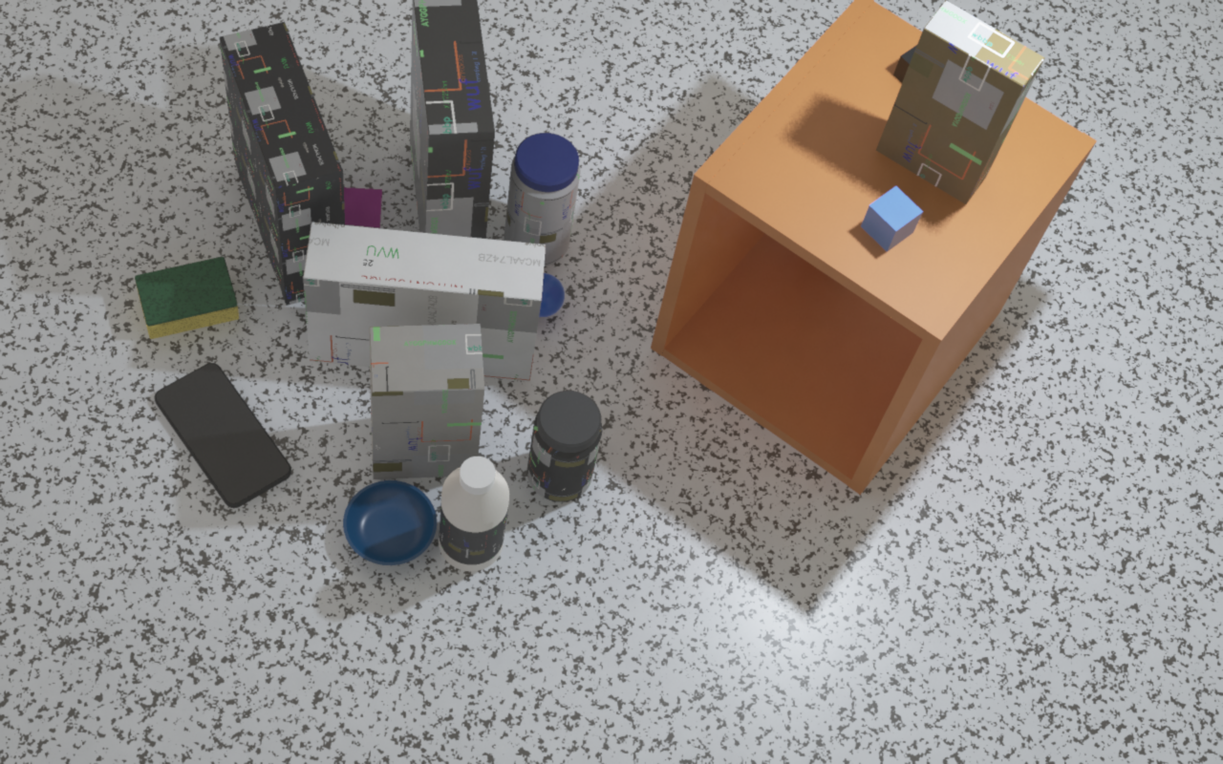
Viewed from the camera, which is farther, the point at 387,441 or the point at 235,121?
the point at 235,121

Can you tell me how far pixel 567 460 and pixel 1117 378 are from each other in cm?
58.9

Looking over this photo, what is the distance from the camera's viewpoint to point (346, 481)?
5.629 ft

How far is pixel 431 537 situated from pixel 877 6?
623 millimetres

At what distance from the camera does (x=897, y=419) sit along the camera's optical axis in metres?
1.631

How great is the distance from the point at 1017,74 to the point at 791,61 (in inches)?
23.35

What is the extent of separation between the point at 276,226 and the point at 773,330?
0.491 m

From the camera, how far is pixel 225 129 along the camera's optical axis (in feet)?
6.195

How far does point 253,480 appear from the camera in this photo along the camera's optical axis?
169.7cm

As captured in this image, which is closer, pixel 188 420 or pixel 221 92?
pixel 188 420

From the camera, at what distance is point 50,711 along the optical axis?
5.198 feet

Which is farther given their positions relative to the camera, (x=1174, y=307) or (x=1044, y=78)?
(x=1044, y=78)

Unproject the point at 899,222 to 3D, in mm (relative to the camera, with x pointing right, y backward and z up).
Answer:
(235, -1520, 131)

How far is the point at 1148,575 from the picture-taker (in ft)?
5.765

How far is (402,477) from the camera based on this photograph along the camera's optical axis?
172.0 cm

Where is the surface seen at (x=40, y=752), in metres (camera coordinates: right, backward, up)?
(-0.481, -1.567, -0.312)

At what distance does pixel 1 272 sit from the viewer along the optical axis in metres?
1.782
